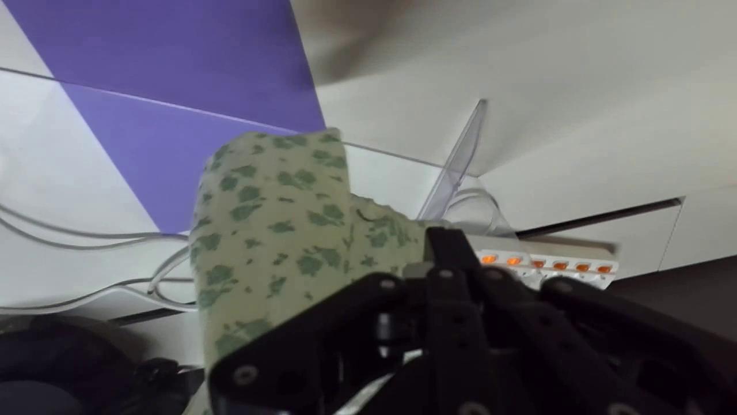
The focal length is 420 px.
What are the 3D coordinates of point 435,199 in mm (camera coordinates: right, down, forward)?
(90, -14, 589)

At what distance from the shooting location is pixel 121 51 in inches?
17.59

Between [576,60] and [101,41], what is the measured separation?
1.766 feet

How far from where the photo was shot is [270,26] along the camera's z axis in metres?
0.451

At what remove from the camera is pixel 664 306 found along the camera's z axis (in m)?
0.789

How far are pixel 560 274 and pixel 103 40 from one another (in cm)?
68.1

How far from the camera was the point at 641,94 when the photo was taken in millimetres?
562

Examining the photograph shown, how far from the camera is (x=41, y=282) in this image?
624 mm

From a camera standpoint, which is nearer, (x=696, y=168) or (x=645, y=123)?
(x=645, y=123)

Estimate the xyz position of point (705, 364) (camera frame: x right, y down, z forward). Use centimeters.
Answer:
(7.3, 3.4, 9.2)

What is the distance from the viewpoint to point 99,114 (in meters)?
0.484

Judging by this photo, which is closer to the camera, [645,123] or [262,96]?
[262,96]

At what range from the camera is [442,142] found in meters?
0.565

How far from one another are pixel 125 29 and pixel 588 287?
0.490m

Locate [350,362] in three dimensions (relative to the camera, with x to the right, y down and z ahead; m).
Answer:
(-0.006, 0.041, 0.114)

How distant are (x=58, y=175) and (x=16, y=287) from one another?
23.0 centimetres

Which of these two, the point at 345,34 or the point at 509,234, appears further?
the point at 509,234

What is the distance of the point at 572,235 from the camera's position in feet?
2.318

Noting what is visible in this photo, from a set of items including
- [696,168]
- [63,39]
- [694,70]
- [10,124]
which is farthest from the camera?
[696,168]

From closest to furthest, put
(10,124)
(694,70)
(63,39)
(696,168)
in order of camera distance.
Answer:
1. (63,39)
2. (10,124)
3. (694,70)
4. (696,168)

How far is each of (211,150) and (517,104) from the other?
39.4 cm

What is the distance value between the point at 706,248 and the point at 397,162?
63.8 centimetres

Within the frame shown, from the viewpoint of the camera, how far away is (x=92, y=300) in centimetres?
65.8
